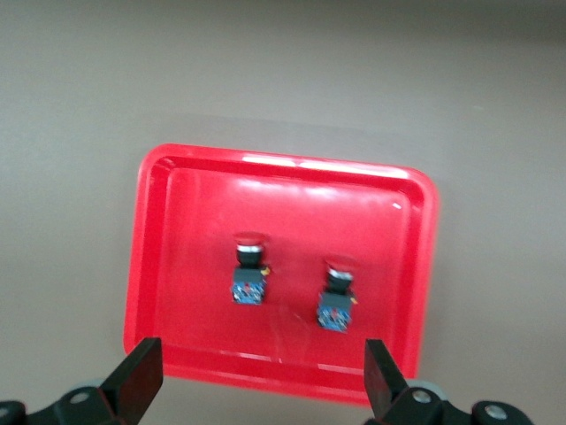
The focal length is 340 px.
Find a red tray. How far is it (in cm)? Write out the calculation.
Position in the image: (368, 212)
Edge pixels: (131, 260), (427, 290)
Size in pixels = sqrt((427 - 131)^2 + (290 - 260)^2) = 298 px
Physical size ≈ 32.9 cm
Depth = focal length * physical size / size in pixels = 340 * 32.9 / 298 = 37.5 cm
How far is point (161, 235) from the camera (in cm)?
40.9
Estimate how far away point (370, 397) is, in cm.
13.7
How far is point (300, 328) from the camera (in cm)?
40.3
